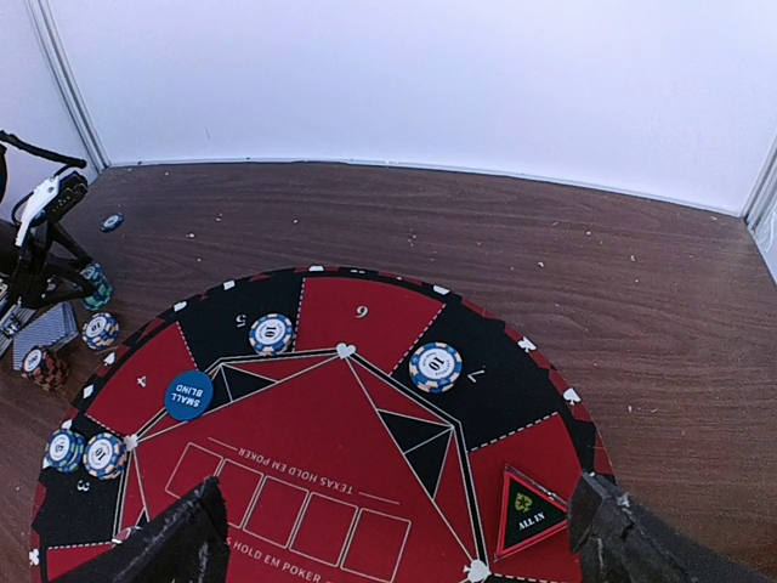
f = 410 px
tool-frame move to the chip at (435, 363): right 2.9 centimeters, down 9.5 centimeters, forward 20.6 centimeters
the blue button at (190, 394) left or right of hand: left
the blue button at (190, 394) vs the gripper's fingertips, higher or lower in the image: higher
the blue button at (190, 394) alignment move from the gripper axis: left 17.7 centimeters, down 12.2 centimeters
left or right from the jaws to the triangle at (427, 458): right
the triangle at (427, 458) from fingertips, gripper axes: right 2.2 centimeters, down 13.4 centimeters, forward 14.2 centimeters
